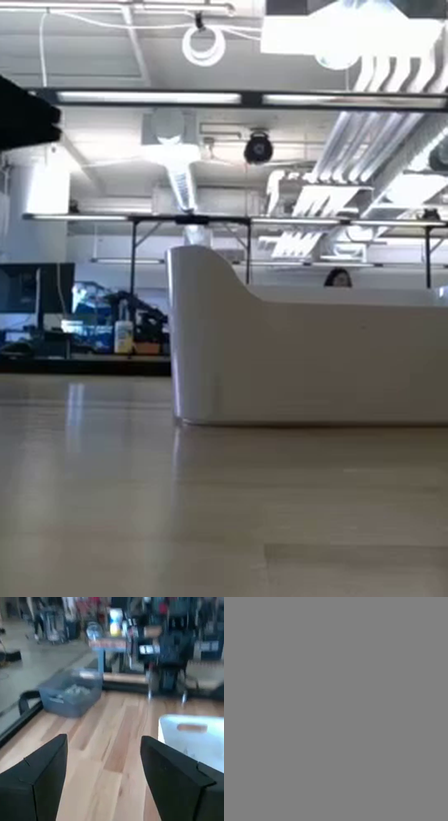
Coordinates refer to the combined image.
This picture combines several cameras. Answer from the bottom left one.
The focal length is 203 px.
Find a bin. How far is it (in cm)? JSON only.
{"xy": [69, 699], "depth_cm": 54.5}
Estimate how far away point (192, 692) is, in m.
0.640
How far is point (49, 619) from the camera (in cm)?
480.8
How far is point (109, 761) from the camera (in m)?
0.411
